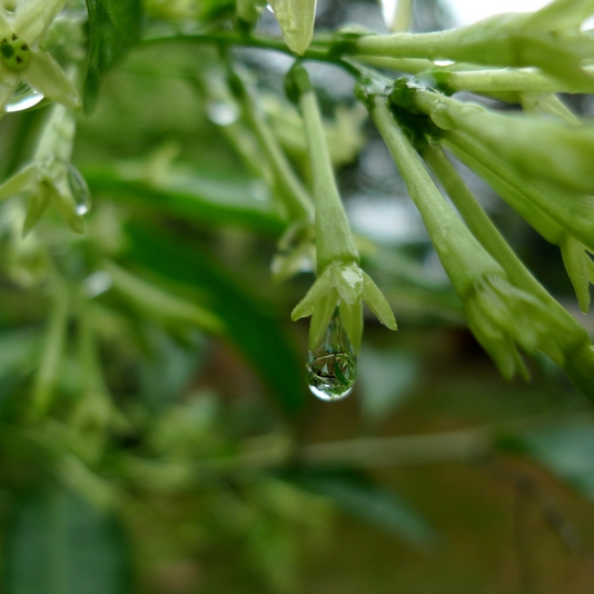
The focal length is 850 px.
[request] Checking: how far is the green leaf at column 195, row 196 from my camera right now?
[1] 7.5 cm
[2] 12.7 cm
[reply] 2
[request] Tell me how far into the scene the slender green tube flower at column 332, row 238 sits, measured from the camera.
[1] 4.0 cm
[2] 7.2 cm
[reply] 2
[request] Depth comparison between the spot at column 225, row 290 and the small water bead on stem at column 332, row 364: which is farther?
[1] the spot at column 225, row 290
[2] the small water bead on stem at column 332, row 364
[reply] 1
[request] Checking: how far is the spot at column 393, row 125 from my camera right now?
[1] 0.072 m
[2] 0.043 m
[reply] 1
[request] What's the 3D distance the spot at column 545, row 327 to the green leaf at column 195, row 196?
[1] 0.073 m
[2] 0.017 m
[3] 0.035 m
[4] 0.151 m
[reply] 1
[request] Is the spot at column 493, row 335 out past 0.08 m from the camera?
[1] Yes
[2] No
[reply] 2
